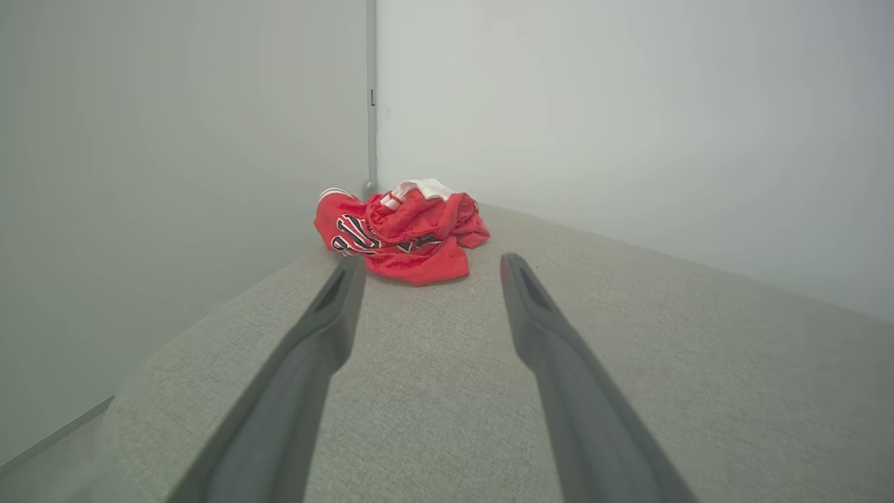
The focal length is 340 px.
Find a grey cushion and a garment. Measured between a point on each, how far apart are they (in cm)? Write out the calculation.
Grey cushion: pixel (749, 367), depth: about 26.6 cm
Garment: pixel (411, 228), depth: about 35.2 cm
Gap across the image: about 30.5 cm
Depth gap = 35.2 - 26.6 = 8.6 cm
Distance = sqrt(gap across the image^2 + depth gap^2) = sqrt(30.5^2 + 8.6^2) = 31.7 cm
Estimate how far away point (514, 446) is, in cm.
21.1
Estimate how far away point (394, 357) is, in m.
0.264
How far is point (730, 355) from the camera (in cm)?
27.6
